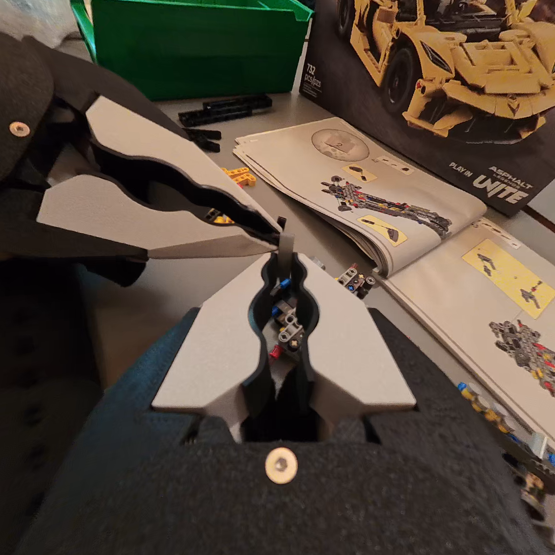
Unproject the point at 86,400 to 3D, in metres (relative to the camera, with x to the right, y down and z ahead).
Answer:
(-0.107, 0.069, 0.151)

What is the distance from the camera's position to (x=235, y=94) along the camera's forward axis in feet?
1.400

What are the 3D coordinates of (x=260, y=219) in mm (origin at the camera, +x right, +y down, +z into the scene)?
(-9, -31, 140)

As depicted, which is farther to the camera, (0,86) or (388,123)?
(388,123)

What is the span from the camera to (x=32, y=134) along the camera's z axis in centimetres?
10.9

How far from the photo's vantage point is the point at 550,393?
19.4 centimetres

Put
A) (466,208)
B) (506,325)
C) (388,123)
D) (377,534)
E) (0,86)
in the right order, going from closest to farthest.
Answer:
(377,534), (0,86), (506,325), (466,208), (388,123)

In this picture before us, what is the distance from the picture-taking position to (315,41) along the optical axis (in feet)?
1.308

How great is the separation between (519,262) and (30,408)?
1.375ft

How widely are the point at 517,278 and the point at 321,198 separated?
217 millimetres

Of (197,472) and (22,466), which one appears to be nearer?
(197,472)

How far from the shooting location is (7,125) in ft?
0.347

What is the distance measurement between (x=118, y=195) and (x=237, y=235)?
5.3 cm

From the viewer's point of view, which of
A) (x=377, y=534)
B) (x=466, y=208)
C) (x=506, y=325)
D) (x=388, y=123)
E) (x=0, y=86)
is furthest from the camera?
(x=388, y=123)

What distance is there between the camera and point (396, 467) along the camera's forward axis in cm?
4.8

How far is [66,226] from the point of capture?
0.109 metres

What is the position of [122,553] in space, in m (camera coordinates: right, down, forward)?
(-0.023, 0.042, 0.040)

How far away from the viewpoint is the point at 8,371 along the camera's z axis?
5.86 inches

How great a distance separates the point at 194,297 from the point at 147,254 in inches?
3.80

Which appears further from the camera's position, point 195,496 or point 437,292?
point 437,292

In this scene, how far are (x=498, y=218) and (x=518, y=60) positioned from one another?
0.532 feet

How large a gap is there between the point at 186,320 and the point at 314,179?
0.273 metres

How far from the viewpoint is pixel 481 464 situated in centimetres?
5.1
